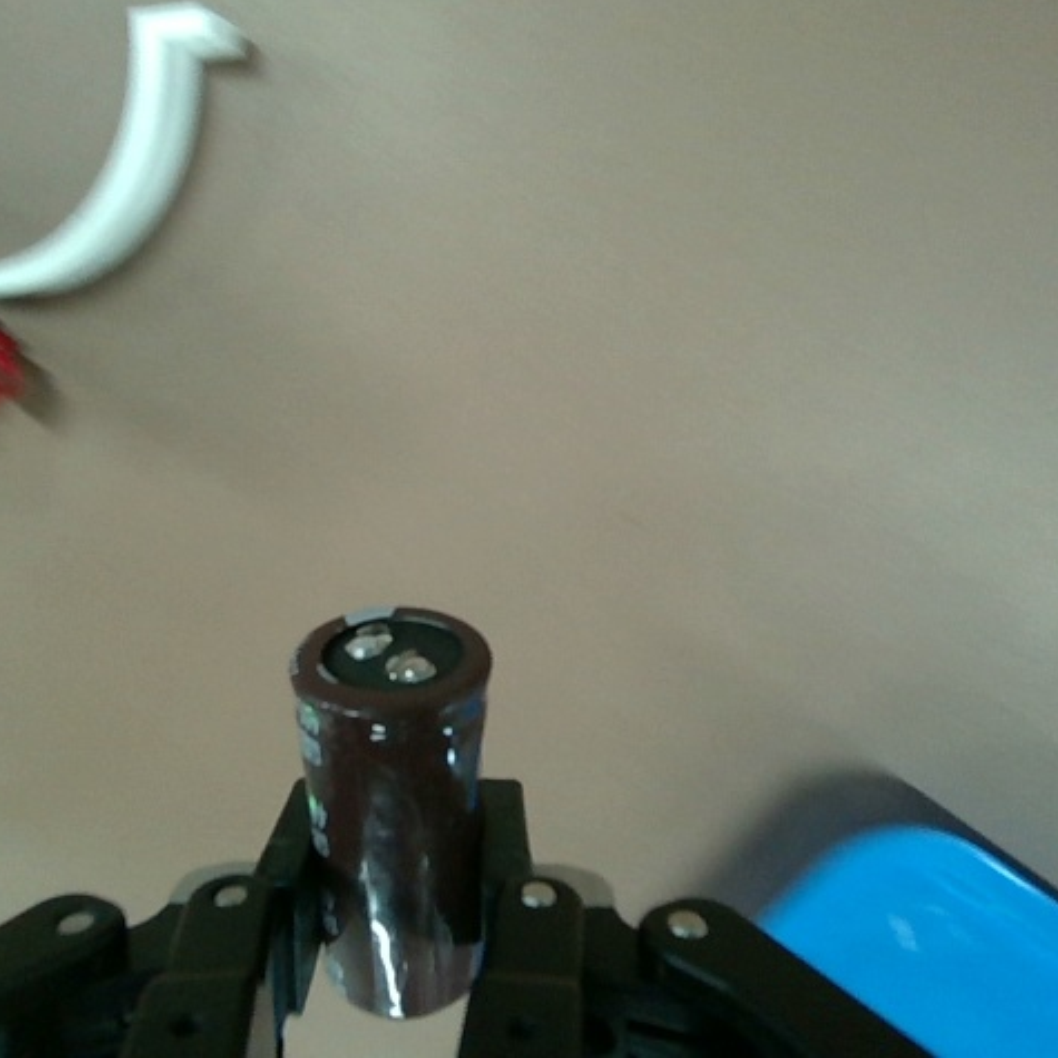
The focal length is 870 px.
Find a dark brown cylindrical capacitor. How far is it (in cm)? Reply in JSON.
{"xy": [390, 680], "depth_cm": 12.3}
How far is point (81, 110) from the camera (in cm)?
31.4
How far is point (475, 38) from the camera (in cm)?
28.6
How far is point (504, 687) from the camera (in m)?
0.344
